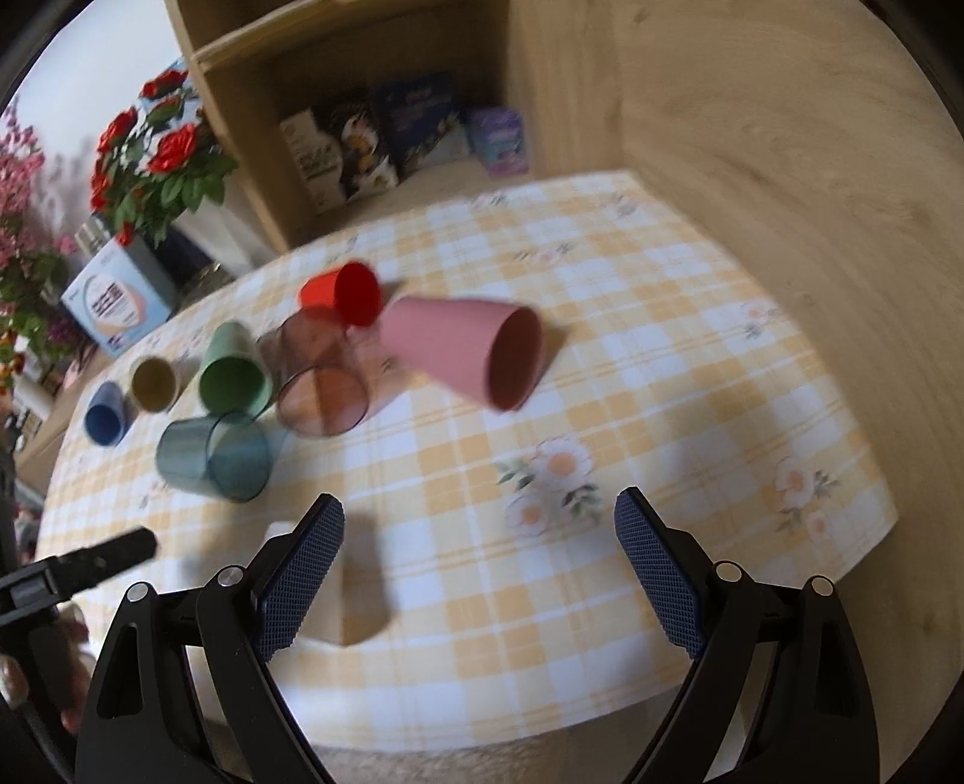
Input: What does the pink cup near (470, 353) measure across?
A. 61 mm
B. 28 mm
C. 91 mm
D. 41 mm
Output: A
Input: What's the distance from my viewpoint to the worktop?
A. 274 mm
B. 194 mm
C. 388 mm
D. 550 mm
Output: A
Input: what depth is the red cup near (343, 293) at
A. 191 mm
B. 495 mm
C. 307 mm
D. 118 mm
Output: C
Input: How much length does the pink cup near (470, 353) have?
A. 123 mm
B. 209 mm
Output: A
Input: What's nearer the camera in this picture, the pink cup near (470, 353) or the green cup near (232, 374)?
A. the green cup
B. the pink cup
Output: B
